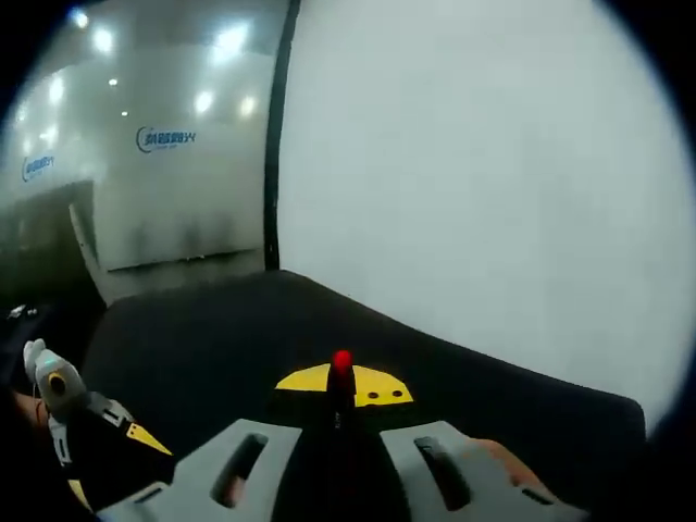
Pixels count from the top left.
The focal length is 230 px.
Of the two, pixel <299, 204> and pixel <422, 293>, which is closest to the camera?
pixel <422, 293>
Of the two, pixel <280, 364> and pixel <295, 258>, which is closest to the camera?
pixel <280, 364>
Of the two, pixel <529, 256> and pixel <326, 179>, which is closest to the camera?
pixel <529, 256>
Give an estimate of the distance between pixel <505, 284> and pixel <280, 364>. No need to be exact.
401 mm
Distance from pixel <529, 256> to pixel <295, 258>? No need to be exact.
729 mm
